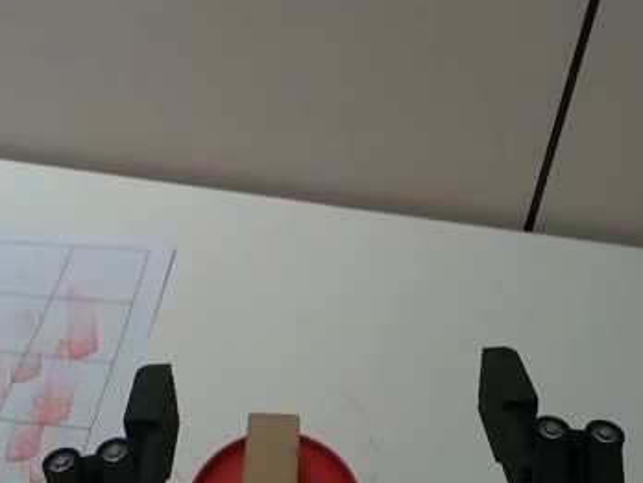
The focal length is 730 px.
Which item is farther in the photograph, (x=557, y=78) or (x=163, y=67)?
(x=163, y=67)

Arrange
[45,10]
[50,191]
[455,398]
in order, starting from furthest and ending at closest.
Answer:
[50,191] → [45,10] → [455,398]

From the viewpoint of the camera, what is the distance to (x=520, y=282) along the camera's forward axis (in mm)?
351

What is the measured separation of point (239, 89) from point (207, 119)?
27 mm

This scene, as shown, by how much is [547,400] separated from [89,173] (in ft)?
0.865

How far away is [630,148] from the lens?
0.338m

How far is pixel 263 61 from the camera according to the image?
342mm

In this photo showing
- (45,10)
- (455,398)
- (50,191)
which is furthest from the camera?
(50,191)

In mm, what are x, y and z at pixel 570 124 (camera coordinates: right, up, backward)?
(115, 54, -335)

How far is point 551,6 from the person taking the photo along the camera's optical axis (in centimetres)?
29.7

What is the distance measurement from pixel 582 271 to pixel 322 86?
154mm

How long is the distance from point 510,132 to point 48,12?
23.0cm

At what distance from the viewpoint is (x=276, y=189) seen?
395mm

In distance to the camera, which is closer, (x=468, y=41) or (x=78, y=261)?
(x=468, y=41)

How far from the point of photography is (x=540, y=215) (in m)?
0.374

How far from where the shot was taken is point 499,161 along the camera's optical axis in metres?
0.356

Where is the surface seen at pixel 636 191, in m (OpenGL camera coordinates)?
(0.153, 0.025, -0.354)

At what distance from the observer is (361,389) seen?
315 mm

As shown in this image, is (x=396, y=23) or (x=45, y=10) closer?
(x=396, y=23)

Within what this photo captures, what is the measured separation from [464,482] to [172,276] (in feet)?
0.529

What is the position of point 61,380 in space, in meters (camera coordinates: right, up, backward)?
(-0.112, -0.060, -0.316)

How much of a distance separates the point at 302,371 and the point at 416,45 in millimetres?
152

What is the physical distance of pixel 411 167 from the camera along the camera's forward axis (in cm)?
36.8
